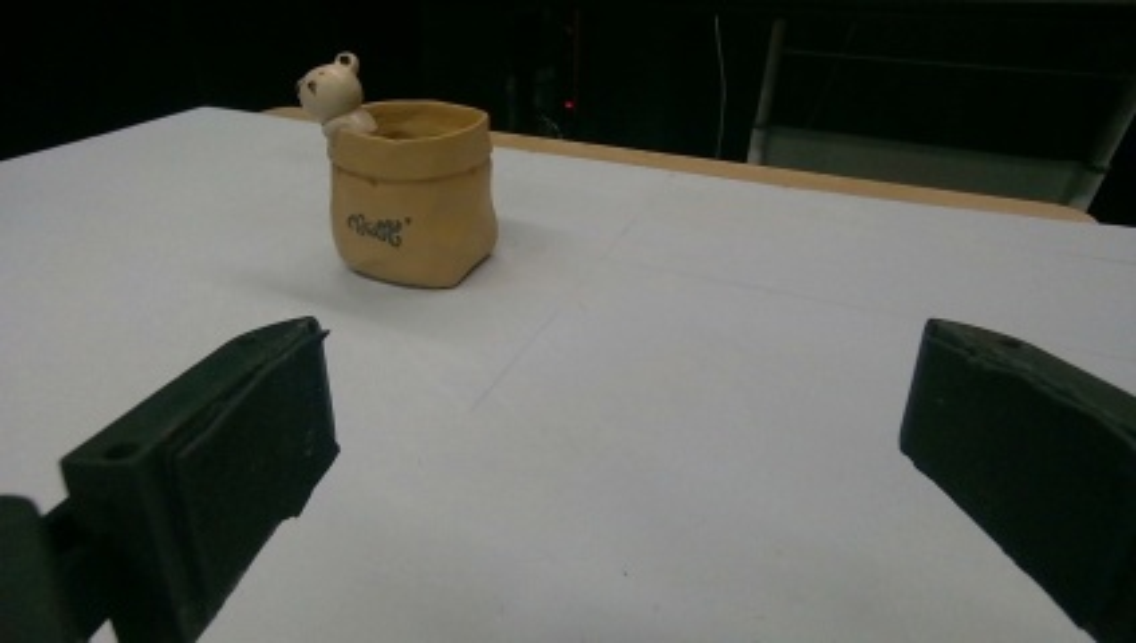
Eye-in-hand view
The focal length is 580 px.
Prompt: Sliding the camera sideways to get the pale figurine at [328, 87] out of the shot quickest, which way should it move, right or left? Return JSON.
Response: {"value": "right"}

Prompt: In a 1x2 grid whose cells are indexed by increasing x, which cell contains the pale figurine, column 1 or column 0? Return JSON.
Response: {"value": "column 0"}

